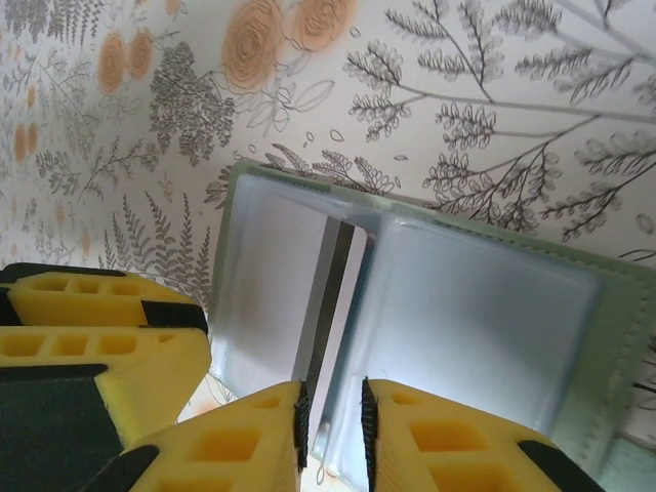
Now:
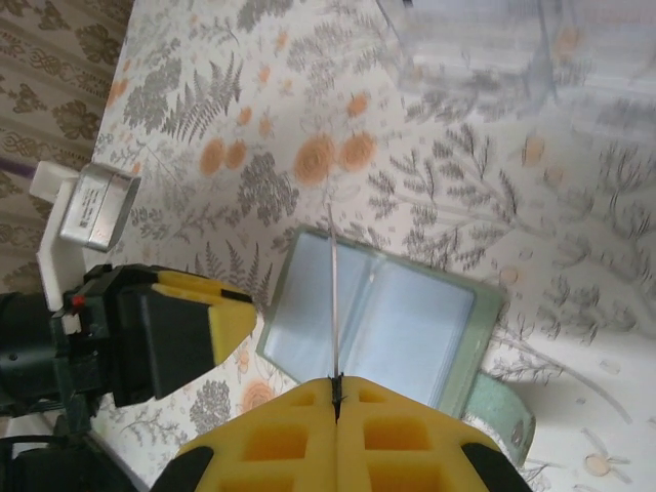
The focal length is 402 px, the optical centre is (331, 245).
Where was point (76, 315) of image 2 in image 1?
out of view
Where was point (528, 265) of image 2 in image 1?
out of view
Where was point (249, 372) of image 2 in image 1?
[199, 391]
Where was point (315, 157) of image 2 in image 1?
[252, 36]
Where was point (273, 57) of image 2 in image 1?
out of view
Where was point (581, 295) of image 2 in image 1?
out of view
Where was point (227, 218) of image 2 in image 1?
[142, 158]
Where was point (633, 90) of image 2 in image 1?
out of view
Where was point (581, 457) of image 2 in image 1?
out of view
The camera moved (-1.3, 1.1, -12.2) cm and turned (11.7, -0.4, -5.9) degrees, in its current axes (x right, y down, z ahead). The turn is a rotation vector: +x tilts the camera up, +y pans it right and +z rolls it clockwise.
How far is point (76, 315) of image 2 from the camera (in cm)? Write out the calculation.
Match in image 1: out of view, so can't triangulate
Depth by eye: about 19.0 cm
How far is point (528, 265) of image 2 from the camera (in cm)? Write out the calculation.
Match in image 1: out of view, so can't triangulate
Depth by eye: about 20.2 cm
